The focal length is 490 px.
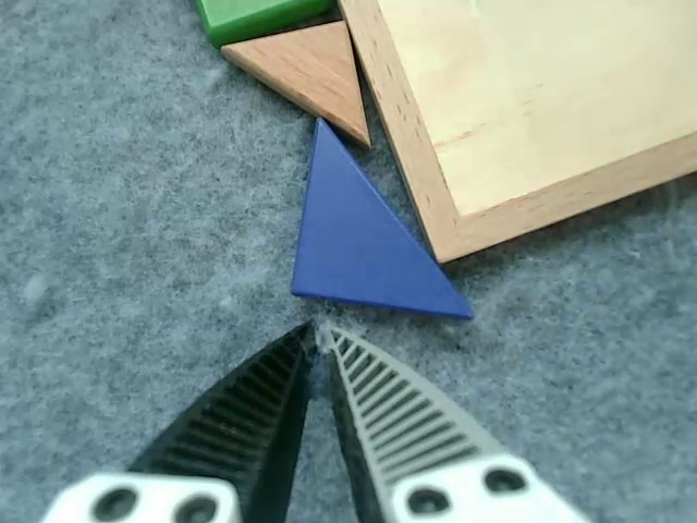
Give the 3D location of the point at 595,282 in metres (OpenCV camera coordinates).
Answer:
(0.066, 0.006, 0.131)

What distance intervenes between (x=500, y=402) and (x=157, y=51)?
137 millimetres

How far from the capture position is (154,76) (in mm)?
142

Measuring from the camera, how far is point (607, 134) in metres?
0.13

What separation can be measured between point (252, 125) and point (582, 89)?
90 mm

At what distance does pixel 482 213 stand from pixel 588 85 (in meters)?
0.05

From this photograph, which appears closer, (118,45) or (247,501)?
(247,501)

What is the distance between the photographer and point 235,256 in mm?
137

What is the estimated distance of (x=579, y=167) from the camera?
0.427 feet

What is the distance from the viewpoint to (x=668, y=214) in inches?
5.17

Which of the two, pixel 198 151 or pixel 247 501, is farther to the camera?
pixel 198 151

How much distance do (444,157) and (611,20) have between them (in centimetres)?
6.0

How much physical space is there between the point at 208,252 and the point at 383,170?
5.4 centimetres

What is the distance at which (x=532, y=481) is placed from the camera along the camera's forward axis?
2.85 inches

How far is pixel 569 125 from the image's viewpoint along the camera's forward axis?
0.13 meters

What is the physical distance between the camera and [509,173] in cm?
13.2

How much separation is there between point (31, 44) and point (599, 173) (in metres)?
0.16

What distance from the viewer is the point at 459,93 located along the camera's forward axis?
0.430ft

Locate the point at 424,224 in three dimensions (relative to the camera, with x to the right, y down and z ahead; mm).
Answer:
(20, -9, 127)

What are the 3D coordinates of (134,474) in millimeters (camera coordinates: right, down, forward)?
(-33, 33, 77)
